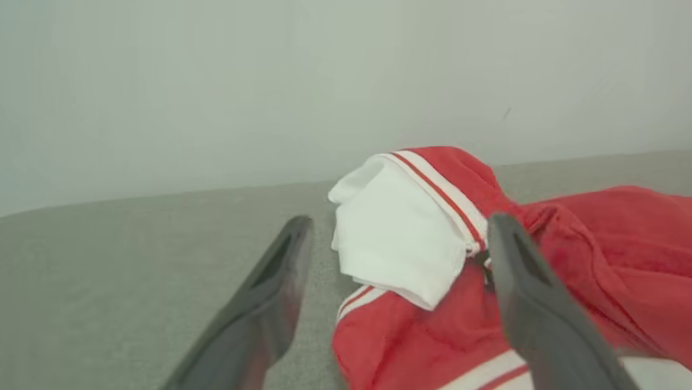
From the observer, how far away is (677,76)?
556 millimetres

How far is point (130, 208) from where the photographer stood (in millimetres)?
382

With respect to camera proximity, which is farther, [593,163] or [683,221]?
[593,163]

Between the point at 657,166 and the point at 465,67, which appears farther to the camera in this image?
the point at 465,67

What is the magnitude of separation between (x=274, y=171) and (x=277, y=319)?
503mm

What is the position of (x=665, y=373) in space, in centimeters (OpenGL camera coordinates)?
(14.0, -7.8, -17.1)

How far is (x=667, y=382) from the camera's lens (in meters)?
0.17

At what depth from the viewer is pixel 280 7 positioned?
49.3 centimetres

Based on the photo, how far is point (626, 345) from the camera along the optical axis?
184 millimetres

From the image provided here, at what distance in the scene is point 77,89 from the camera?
0.52m

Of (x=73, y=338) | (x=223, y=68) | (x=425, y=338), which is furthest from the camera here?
(x=223, y=68)

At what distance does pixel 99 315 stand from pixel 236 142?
1.060 feet

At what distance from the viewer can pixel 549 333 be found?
0.07 m

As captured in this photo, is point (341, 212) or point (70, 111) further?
point (70, 111)

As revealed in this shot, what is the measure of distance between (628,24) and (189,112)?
555mm

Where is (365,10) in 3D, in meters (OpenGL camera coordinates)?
(0.023, 0.207, -0.499)

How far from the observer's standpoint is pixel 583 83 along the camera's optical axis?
0.55 metres

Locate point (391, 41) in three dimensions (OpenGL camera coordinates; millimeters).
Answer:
(55, 180, -516)

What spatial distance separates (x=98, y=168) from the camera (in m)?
0.56

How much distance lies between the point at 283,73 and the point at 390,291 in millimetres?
370

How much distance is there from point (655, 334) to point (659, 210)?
0.310 ft

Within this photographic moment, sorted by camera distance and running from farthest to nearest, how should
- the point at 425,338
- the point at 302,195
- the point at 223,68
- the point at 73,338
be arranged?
the point at 223,68
the point at 302,195
the point at 73,338
the point at 425,338

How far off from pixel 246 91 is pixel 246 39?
58mm
